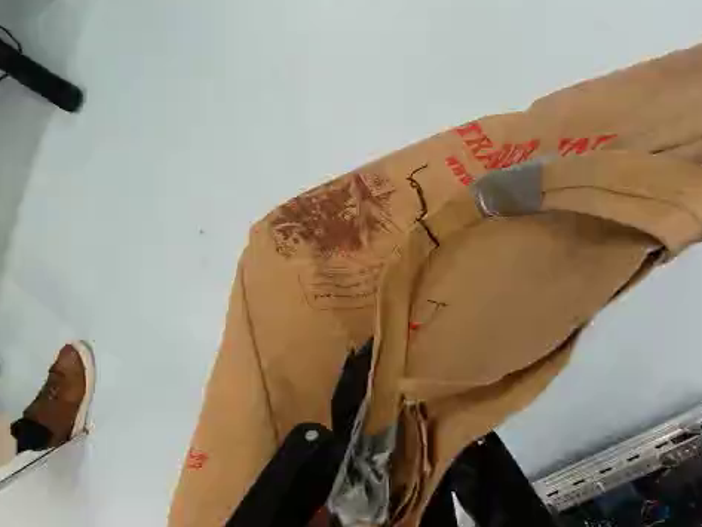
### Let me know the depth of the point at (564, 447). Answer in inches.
I'd estimate 24.0 in.

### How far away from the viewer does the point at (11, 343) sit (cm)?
I'd say 112.0 cm.

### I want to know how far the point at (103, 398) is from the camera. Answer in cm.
The depth is 99.3 cm.

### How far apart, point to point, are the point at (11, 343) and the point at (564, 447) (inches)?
About 58.1 in, straight-line.

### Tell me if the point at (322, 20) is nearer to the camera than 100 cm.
yes

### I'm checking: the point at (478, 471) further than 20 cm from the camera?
no

